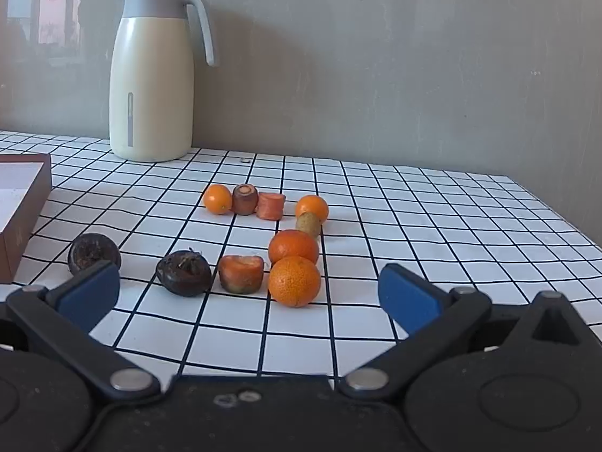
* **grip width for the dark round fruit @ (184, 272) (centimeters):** 3.9
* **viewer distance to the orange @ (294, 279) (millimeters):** 285
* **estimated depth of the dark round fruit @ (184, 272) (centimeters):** 29.6
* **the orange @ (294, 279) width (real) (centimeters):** 3.8
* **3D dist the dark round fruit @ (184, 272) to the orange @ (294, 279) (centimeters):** 8.3
